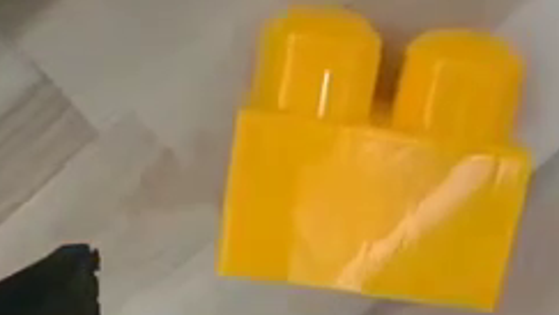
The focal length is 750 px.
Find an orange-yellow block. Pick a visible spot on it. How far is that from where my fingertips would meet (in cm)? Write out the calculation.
Where the fingertips would meet: pixel (363, 275), depth: about 11.0 cm
Orange-yellow block: pixel (376, 191), depth: about 15.9 cm
Forward = object depth - fingertip depth = 15.9 - 11.0 = 4.9 cm
Right of the fingertips: about 0.7 cm
Down from the fingertips: about -0.9 cm
Total distance = sqrt(forward^2 + right^2 + down^2) = sqrt(4.9^2 + 0.7^2 + (-0.9)^2) = 5.0 cm
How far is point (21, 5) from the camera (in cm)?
17.7
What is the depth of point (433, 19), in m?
0.180
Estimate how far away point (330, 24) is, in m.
0.160
